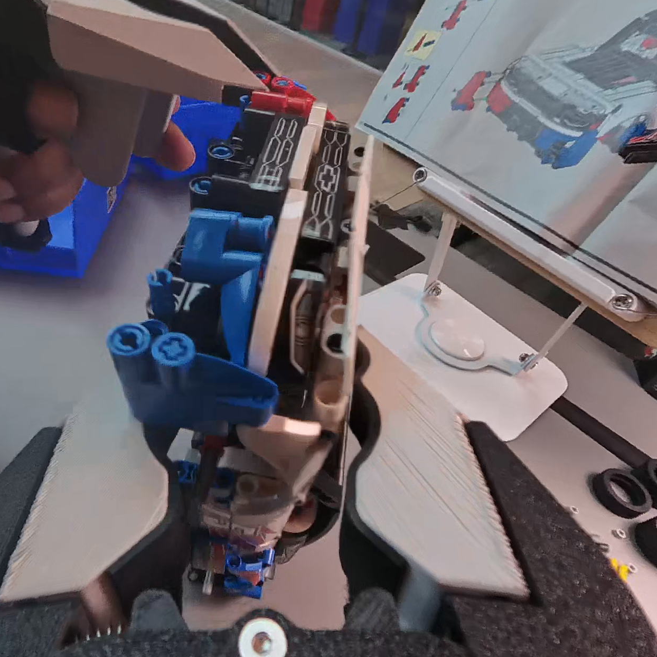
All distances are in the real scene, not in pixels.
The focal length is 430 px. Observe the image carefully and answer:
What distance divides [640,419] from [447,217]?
309 mm

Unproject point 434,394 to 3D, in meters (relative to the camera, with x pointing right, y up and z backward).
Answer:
(0.024, -0.017, -0.105)

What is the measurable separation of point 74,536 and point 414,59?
1.604ft

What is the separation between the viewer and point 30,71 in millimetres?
130

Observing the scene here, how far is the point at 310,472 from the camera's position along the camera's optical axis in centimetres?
9.8

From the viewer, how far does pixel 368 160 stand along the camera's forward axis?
0.419 ft

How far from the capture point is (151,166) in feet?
2.055

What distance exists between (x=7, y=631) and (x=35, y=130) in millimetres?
152

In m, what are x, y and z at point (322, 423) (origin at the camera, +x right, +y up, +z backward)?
(-0.002, -0.021, -0.088)

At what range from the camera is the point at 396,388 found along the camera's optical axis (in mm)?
106

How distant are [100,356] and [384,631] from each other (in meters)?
0.388

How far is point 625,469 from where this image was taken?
44.9cm

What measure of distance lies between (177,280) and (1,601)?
0.213ft

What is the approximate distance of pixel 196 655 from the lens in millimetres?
45

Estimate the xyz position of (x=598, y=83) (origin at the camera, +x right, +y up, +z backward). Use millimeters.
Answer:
(184, 168, -352)

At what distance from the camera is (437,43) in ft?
1.408

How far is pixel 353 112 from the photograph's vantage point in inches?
130.15

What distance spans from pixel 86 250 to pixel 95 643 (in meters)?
0.470
